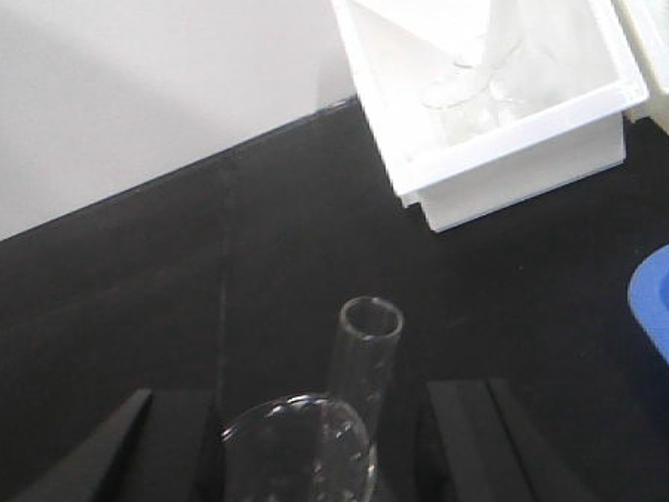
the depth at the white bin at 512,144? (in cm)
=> Its depth is about 44.1 cm.
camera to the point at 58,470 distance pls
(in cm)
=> It's about 8.8 cm away.
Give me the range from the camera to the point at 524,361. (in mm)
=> About 389 mm.
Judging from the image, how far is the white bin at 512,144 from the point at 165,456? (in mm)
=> Around 380 mm.
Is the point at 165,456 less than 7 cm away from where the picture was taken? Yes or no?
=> no
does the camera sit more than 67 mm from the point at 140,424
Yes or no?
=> yes
